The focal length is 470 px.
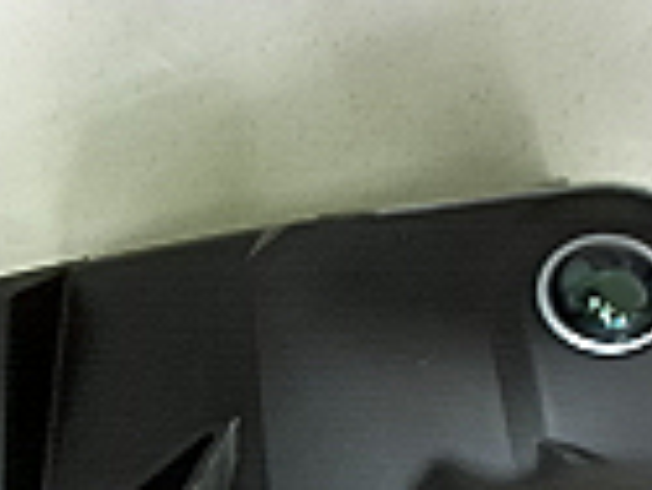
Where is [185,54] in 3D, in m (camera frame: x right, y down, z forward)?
(-0.186, -0.252, 0.618)

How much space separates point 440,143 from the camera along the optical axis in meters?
0.523

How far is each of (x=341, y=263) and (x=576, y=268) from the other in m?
0.111

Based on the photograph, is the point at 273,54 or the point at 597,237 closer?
the point at 597,237

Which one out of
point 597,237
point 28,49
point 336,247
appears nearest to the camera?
point 597,237

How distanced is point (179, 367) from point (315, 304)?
12.8 centimetres

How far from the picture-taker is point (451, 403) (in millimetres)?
228

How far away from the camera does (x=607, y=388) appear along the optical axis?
0.211 meters

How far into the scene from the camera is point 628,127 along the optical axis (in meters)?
0.474

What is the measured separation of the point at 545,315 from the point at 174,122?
0.536 metres

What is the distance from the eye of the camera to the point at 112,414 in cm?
32.8

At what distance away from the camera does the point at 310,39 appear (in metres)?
0.572

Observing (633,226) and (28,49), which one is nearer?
(633,226)

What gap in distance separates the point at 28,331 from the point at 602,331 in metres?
0.363

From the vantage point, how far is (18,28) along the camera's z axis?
2.300 ft

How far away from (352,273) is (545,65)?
1.261ft

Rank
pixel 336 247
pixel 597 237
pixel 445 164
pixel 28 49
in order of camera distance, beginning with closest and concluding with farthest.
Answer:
pixel 597 237 → pixel 336 247 → pixel 445 164 → pixel 28 49

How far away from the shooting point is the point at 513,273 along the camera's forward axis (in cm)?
22.6

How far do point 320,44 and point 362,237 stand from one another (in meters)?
0.395

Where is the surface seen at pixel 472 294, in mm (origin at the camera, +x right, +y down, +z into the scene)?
(71, 24, 231)

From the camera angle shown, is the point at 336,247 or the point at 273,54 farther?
the point at 273,54

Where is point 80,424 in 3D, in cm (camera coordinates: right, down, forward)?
(-17.6, 12.9, 33.3)

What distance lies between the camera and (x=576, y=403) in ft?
0.701
